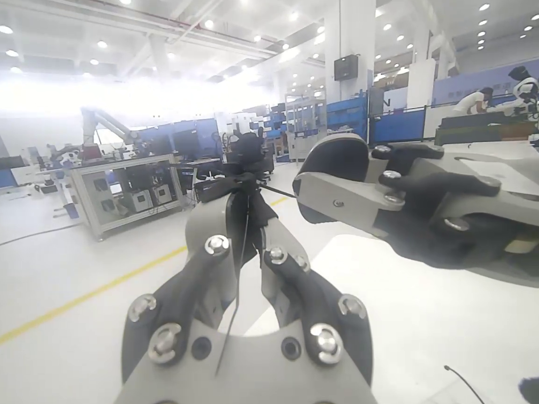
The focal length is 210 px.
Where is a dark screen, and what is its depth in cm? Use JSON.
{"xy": [347, 69], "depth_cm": 630.4}
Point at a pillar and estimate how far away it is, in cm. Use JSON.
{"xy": [352, 9], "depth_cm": 614.0}
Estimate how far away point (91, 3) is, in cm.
811.8
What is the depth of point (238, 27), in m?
9.618
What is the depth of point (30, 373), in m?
1.121
